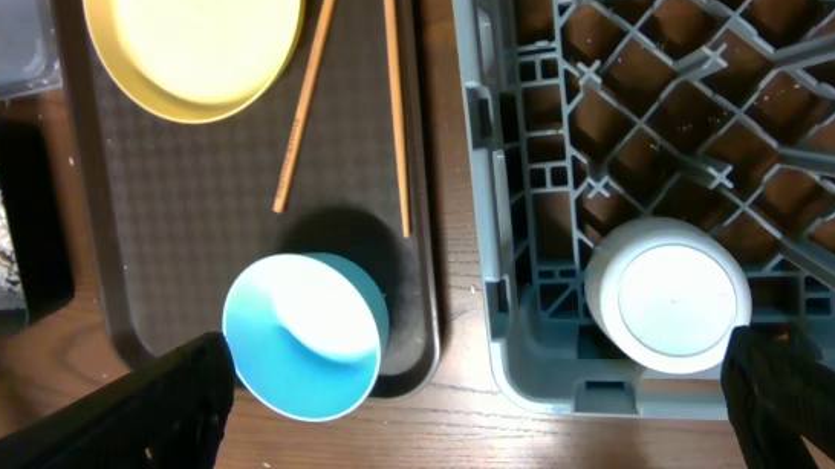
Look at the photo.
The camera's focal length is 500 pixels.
So how far away from us is the light blue bowl at pixel 308,356 in this picture? Measure in centimeters. Number only.
Answer: 37.6
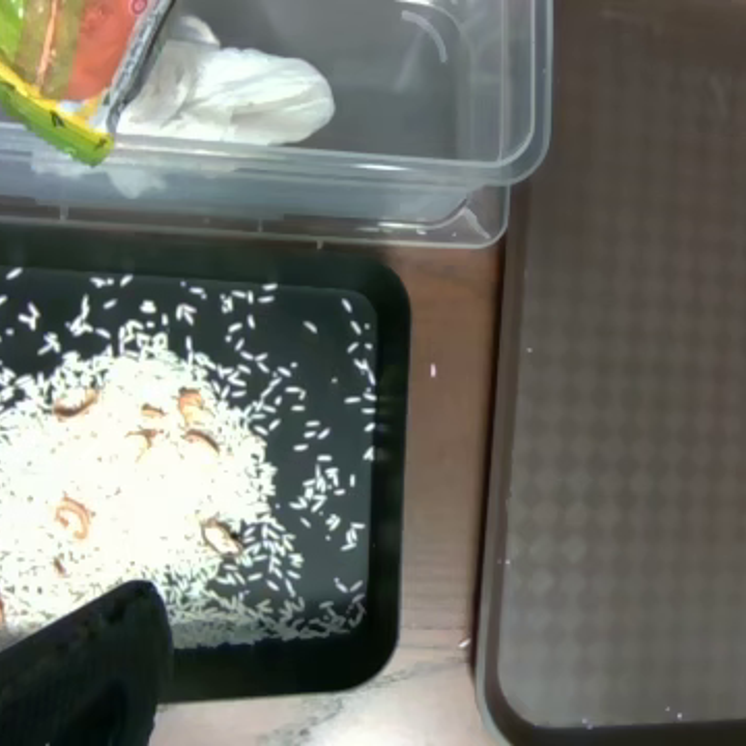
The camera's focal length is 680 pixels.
So how far away from us is the black tray at pixel 703,208 in this picture? Measure in centimeters. Number only.
Answer: 37.9
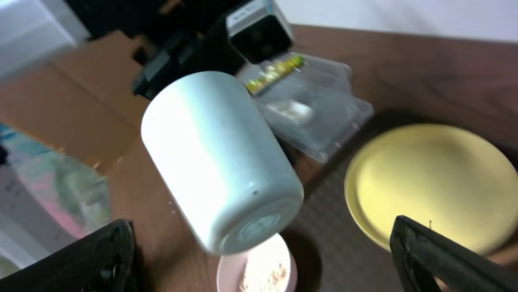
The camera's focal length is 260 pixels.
So how far away from us is the yellow plate at pixel 430,174 in this picture? Measure in centimeters. Number only.
Answer: 34.5
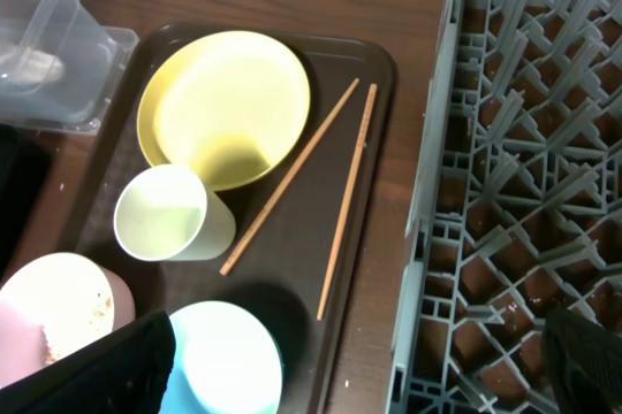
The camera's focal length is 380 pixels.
So how far away from us is the brown serving tray at pixel 273,283 in this picture? Measure in centimeters. Number only.
Answer: 34.4
